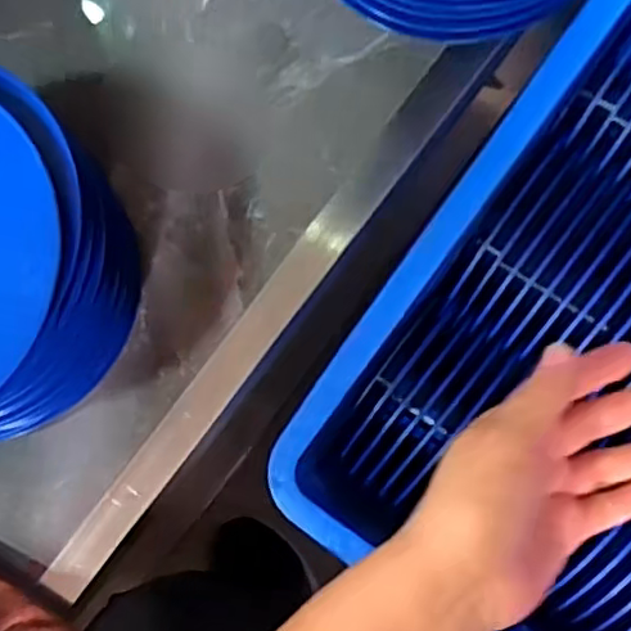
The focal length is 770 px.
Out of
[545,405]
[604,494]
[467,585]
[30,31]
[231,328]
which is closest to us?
[467,585]

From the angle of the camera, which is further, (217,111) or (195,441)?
(217,111)

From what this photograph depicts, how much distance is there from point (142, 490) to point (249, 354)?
97 millimetres

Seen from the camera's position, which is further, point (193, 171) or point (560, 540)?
point (193, 171)

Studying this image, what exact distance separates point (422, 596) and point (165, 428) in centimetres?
18.3

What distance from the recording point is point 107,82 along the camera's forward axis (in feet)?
1.562

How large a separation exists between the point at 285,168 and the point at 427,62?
97mm

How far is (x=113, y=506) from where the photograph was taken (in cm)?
41.1

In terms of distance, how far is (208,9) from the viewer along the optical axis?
1.615 ft

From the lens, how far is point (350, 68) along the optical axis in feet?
1.533

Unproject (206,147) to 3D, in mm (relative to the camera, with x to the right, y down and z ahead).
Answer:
(-65, -95, 464)

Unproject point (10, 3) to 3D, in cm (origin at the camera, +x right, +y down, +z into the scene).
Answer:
(-19.0, -19.0, 49.8)

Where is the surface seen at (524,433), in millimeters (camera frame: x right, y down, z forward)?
(87, 51, 334)

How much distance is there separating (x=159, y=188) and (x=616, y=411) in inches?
10.69

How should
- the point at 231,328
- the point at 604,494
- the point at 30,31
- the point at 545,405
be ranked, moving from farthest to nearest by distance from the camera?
the point at 30,31 > the point at 231,328 > the point at 604,494 > the point at 545,405

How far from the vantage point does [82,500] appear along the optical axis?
1.365ft

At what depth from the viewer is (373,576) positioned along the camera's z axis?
310 millimetres

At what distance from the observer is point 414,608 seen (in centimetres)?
30.2

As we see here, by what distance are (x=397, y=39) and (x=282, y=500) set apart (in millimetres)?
276

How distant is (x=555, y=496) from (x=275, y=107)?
0.857 feet

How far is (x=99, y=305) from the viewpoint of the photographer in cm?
37.9

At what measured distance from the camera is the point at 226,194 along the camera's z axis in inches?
18.04

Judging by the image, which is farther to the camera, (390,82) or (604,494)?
(390,82)
